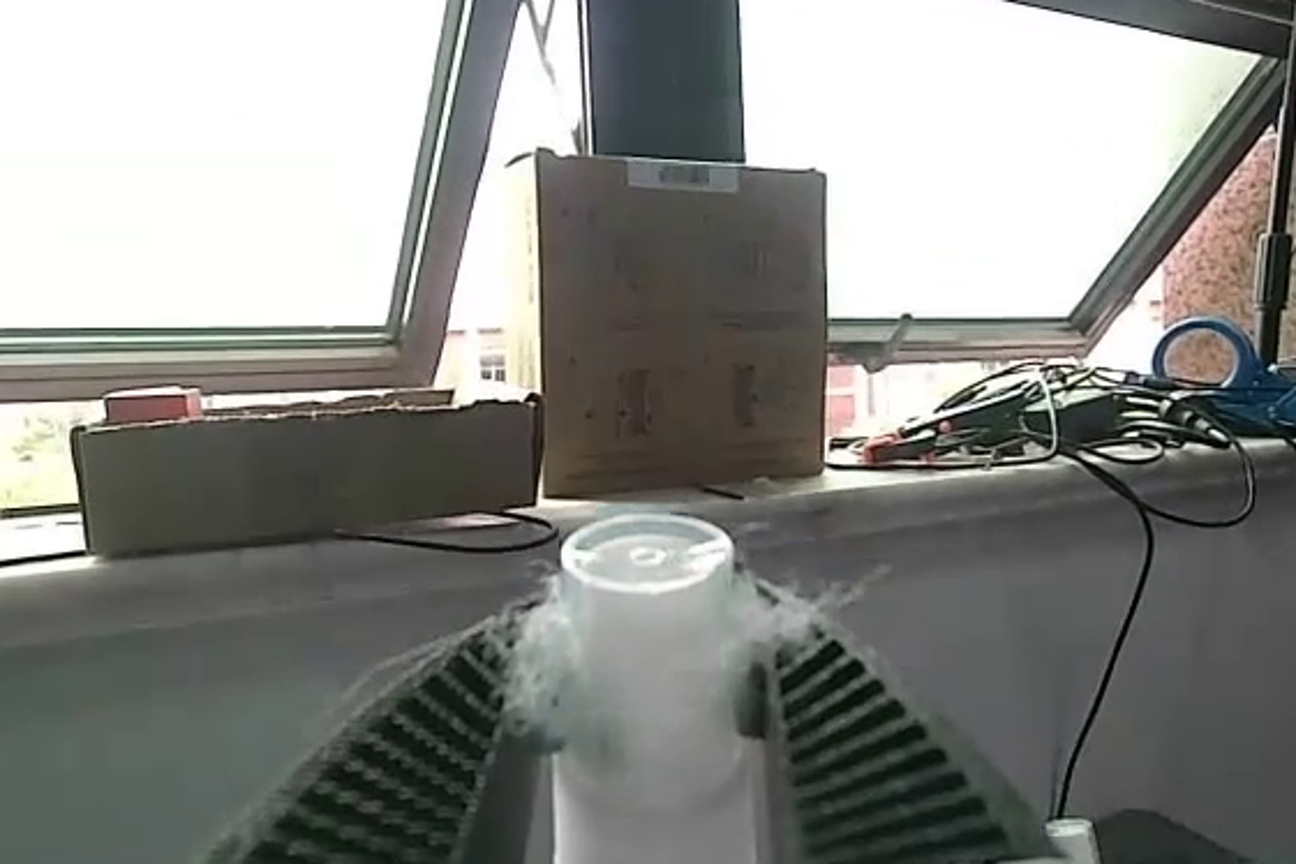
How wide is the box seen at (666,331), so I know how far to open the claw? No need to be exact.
0.20 meters
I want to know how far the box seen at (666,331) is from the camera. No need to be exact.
0.61 meters
